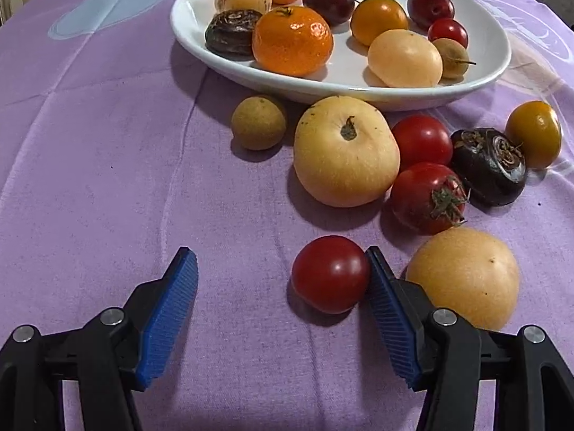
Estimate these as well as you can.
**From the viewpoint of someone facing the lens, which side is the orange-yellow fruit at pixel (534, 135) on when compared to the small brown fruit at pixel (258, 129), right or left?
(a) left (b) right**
(a) left

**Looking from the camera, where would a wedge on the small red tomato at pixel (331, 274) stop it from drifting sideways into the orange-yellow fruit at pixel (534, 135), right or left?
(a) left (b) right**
(b) right

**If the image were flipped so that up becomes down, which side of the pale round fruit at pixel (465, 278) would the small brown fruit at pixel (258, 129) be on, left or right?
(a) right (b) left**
(b) left

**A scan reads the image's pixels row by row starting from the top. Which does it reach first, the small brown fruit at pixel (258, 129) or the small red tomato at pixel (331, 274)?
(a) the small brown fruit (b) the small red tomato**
(a) the small brown fruit

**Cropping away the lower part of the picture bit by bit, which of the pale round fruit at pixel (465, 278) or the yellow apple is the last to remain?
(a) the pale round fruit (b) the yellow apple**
(b) the yellow apple

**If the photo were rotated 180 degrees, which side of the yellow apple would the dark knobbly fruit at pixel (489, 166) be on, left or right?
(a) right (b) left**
(b) left

